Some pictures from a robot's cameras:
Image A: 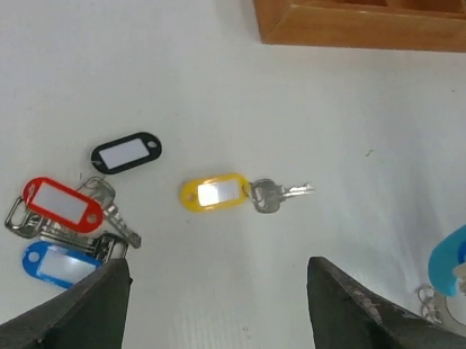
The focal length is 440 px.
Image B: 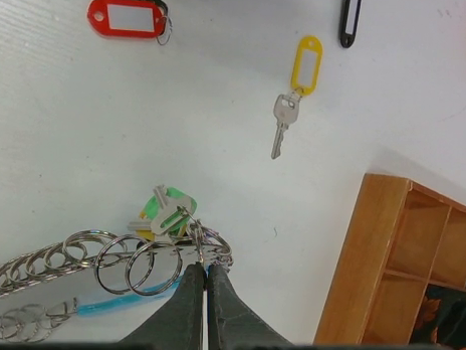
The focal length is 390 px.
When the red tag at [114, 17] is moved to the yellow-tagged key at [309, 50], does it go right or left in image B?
right
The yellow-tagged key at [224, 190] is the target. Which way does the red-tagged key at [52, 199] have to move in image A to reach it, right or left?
right
